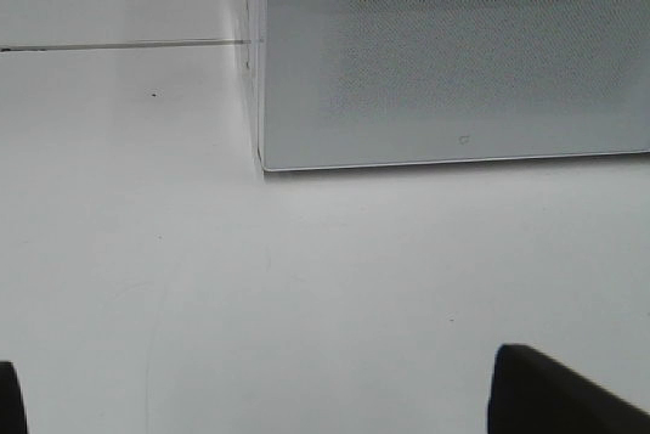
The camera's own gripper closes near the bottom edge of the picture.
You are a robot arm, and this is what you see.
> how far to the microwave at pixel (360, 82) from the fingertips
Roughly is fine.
The distance separating the microwave at pixel (360, 82) from the fingertips is 397 millimeters.
